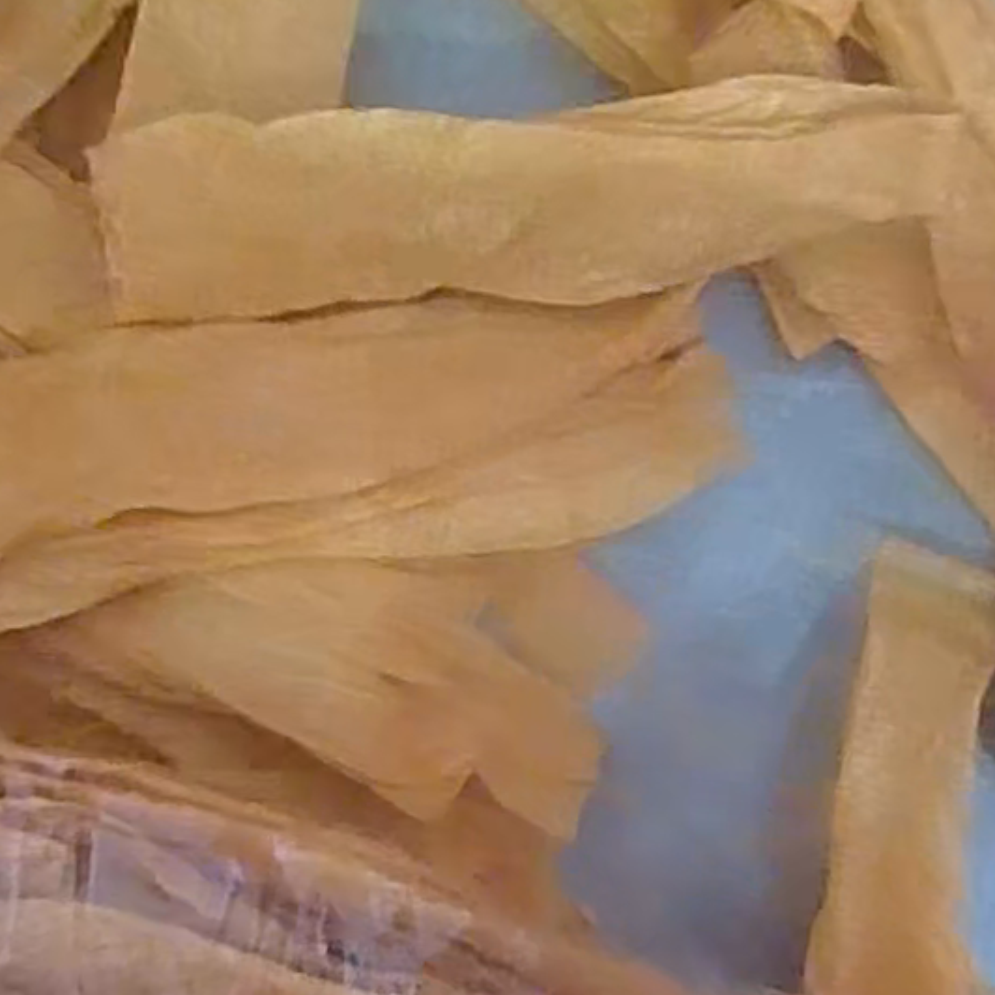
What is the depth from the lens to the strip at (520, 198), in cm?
46.2
